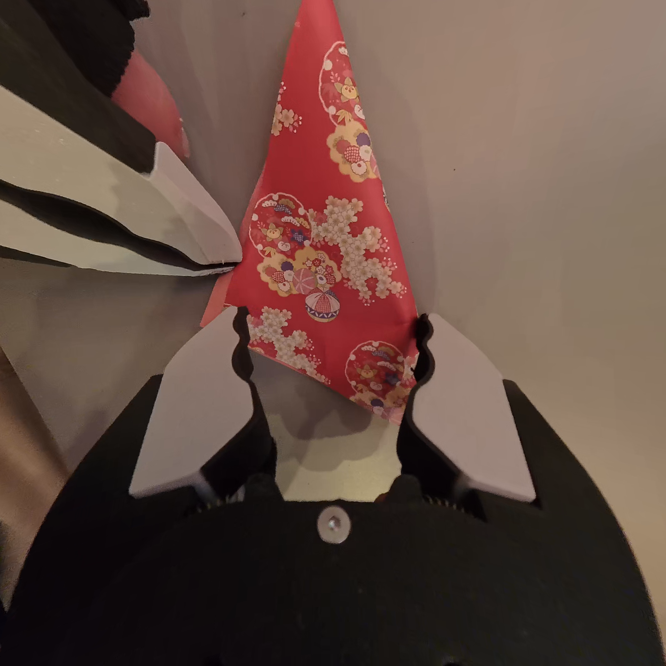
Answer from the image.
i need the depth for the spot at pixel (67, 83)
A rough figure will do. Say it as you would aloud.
Six centimetres
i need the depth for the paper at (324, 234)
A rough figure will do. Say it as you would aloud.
Twelve centimetres
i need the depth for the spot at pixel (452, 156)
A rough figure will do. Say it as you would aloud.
Thirteen centimetres
